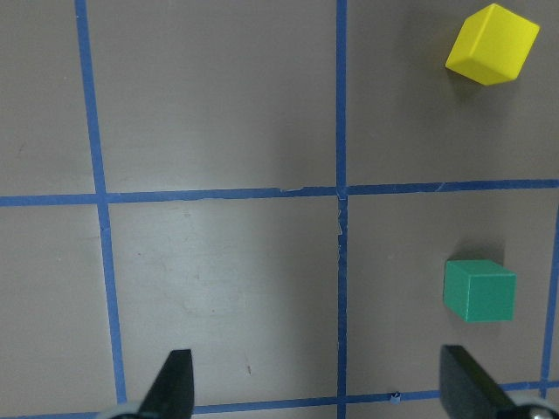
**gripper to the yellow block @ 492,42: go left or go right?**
right

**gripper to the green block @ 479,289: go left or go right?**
right

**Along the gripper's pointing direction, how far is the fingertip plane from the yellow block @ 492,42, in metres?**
about 0.215 m

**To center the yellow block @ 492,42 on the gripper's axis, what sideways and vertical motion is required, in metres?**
right: 0.169 m, then up: 0.182 m

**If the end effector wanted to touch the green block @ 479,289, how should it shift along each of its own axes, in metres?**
right: 0.178 m, then down: 0.045 m, then forward: 0.230 m

